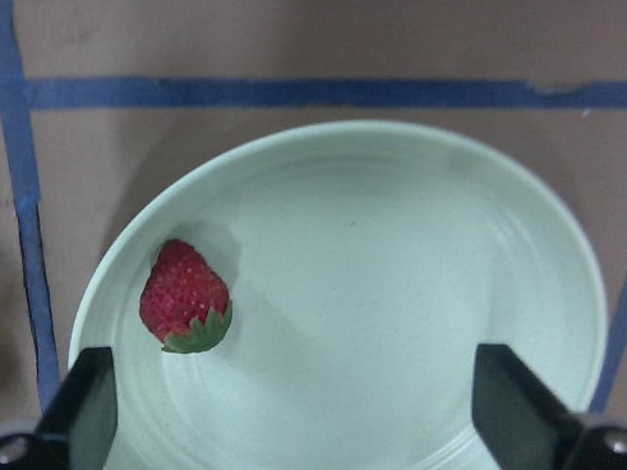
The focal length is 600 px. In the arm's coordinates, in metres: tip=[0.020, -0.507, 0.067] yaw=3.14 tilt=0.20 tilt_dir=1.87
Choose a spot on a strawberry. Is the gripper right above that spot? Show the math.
Strawberry: at (184, 309)
Where the gripper would land: (274, 251)
Offset right in the picture ≈ -0.031 m
Offset up in the picture ≈ -0.007 m
Picture right, in the arm's axes = (cos(yaw), sin(yaw)) = (cos(3.14), sin(3.14)) = (-1.000, 0.002)
Picture up, in the arm's axes = (-sin(yaw), cos(yaw)) = (-0.002, -1.000)
Move = offset right × picture right + offset up × picture up = -0.031 × (-1.000, 0.002) + (-0.007) × (-0.002, -1.000) = (0.031, 0.007) m
New position = tip + move = (0.020, -0.507) + (0.031, 0.007) = (0.051, -0.500) m
Distance to move = √(0.031² + 0.007²) = 0.032 m
Lined up (within 0.02 m)? 0.032 ≥ 0.02, so no
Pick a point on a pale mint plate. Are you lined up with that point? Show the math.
Pale mint plate: at (377, 248)
Where the gripper would land: (274, 251)
Offset right in the picture ≈ 0.038 m
Offset up in the picture ≈ -0.001 m
Picture right, in the arm's axes = (cos(yaw), sin(yaw)) = (cos(3.14), sin(3.14)) = (-1.000, 0.002)
Picture up, in the arm's axes = (-sin(yaw), cos(yaw)) = (-0.002, -1.000)
Move = offset right × picture right + offset up × picture up = 0.038 × (-1.000, 0.002) + (-0.001) × (-0.002, -1.000) = (-0.038, 0.001) m
New position = tip + move = (0.020, -0.507) + (-0.038, 0.001) = (-0.018, -0.506) m
Distance to move = √((-0.038)² + 0.001²) = 0.038 m
Lined up (within 0.02 m)? 0.038 ≥ 0.02, so no
